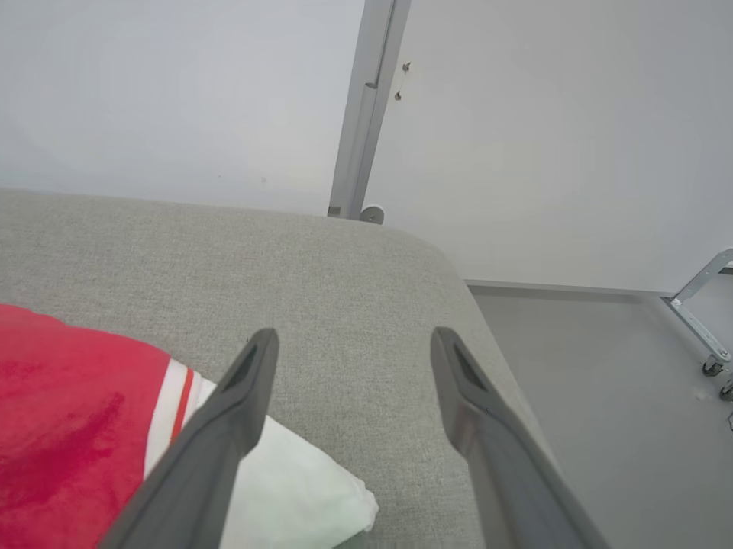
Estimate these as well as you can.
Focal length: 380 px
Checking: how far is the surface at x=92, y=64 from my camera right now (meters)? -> 0.39 m
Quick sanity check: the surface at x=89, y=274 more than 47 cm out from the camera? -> No
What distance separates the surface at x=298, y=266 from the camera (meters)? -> 0.33 m
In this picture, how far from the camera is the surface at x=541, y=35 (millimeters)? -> 518 mm
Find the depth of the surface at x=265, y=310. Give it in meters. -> 0.28 m
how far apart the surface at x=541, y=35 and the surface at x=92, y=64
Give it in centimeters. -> 57 cm
